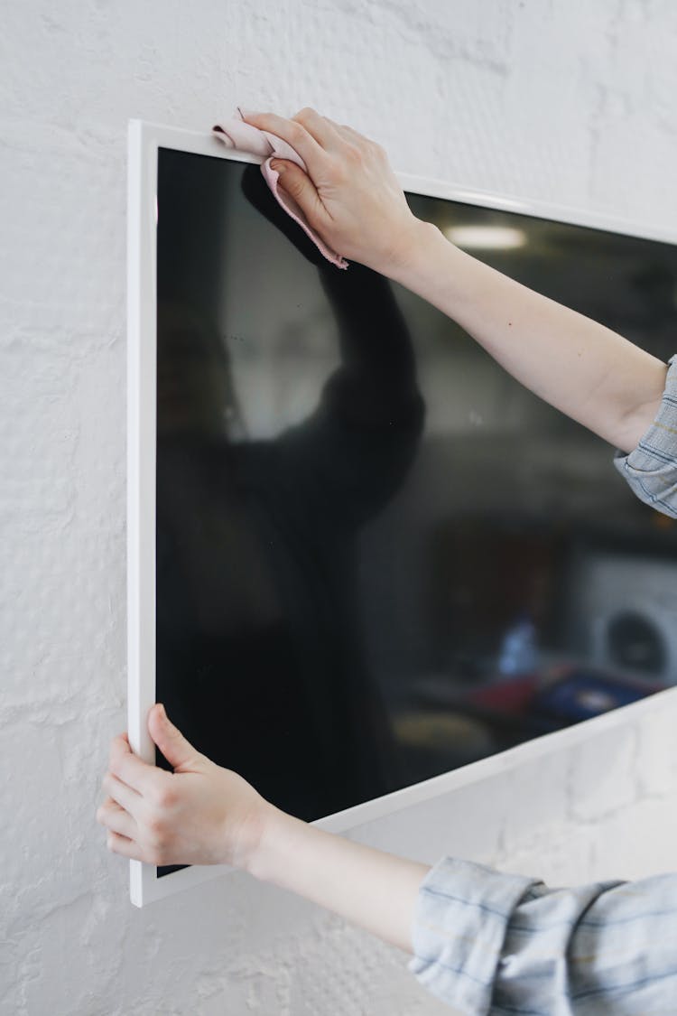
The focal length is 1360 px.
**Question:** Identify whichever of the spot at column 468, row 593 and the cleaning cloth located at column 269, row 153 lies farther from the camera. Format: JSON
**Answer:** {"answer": "spot at column 468, row 593"}

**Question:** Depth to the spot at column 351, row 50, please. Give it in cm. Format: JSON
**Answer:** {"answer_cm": 125.9}

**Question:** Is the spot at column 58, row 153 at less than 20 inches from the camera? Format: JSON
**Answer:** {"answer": false}

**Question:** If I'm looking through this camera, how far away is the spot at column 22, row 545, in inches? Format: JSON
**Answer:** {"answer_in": 43.0}

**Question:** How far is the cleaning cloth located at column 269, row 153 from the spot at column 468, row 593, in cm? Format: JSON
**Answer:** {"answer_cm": 44.8}

